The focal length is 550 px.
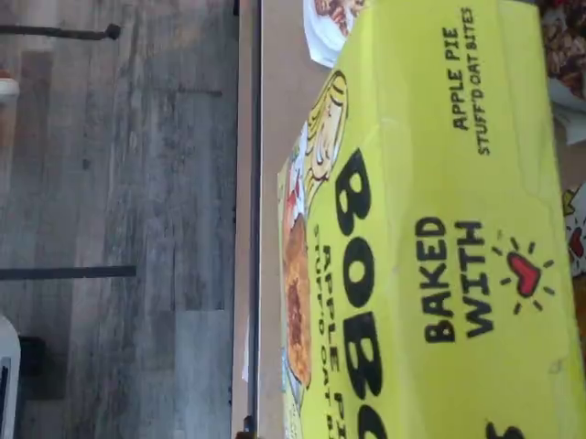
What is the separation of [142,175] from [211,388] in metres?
0.40

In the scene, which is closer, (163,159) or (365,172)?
(365,172)

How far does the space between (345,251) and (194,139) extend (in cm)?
93.9

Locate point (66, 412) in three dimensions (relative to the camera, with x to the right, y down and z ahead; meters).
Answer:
(-0.381, 0.298, 0.903)

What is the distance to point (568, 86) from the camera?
0.939 ft

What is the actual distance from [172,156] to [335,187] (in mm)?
915

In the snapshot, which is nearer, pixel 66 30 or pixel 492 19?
pixel 492 19

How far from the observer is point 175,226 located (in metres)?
1.00

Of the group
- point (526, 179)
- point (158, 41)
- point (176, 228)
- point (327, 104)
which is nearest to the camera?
point (526, 179)

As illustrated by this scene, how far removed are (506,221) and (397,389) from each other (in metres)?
0.05

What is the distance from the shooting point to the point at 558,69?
0.938ft

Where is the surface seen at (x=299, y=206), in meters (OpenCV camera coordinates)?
(0.000, -0.009, 0.215)

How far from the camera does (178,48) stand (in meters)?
1.09

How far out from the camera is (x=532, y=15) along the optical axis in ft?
0.49

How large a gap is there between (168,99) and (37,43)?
0.27 metres

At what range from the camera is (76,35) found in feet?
3.51

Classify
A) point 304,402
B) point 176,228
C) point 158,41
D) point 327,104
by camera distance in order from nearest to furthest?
point 327,104 < point 304,402 < point 176,228 < point 158,41

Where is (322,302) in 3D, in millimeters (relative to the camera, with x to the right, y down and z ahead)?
(7, 23, 177)

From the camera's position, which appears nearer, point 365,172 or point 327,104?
point 365,172

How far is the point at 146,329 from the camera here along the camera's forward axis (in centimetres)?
95.3

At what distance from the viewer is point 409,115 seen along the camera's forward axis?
0.14 meters

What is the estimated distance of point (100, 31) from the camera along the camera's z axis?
1078mm

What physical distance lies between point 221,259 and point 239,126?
0.794 ft
